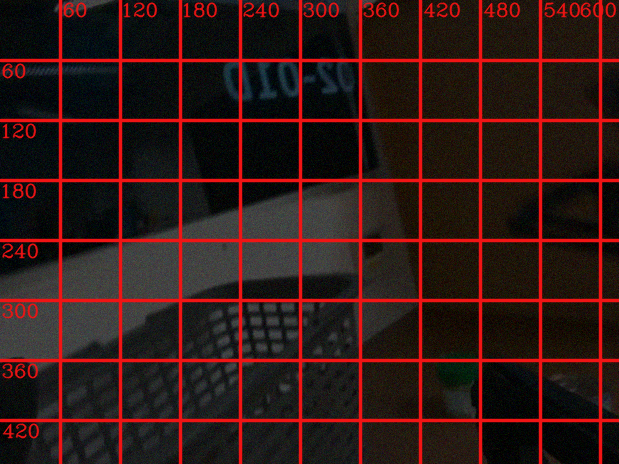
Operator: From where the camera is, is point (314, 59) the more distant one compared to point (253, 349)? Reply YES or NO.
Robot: YES
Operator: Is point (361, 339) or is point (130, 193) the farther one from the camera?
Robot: point (361, 339)
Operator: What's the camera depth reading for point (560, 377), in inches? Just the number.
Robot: 29.1
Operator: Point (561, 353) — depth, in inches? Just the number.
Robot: 31.9
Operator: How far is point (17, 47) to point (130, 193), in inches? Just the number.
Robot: 10.5
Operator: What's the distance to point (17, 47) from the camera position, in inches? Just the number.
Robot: 22.5
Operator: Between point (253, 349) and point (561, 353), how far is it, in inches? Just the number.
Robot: 22.4
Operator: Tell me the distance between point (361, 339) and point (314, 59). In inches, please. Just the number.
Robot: 26.5
